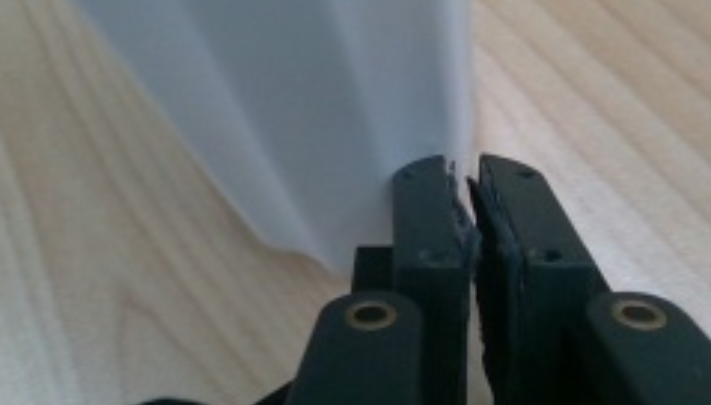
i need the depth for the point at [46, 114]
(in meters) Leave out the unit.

0.159

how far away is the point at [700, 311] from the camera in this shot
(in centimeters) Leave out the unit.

11.2

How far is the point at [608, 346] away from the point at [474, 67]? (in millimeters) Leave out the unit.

91

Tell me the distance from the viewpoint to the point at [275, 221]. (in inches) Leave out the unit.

4.1

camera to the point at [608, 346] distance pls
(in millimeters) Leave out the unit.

62

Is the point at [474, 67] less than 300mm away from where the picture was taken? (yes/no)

Yes

